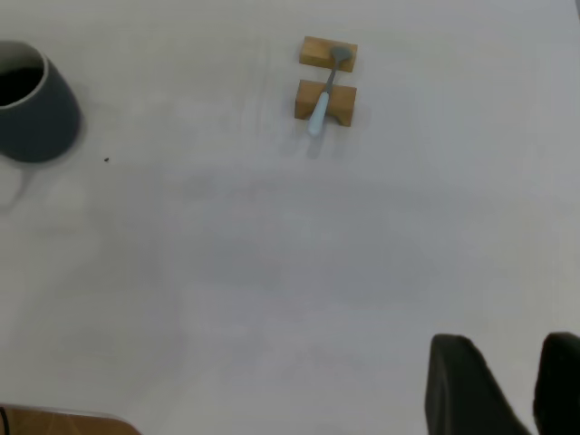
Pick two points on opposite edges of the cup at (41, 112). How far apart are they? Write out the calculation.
Physical span ≈ 10.7 cm
Opposite edges: (41, 53), (41, 162)
Span in pixels = 162 - 53 = 109 px
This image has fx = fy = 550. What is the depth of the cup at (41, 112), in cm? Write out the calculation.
Distance from the camera = focal length · physical span / span in pixels = 550 · 10.7 / 109 = 54.0 cm
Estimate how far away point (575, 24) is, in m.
0.70
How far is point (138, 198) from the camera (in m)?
0.55
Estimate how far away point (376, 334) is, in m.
0.49
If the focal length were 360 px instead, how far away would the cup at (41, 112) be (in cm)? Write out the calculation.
Distance from the camera = focal length · physical span / span in pixels = 360 · 10.7 / 109 = 35.3 cm
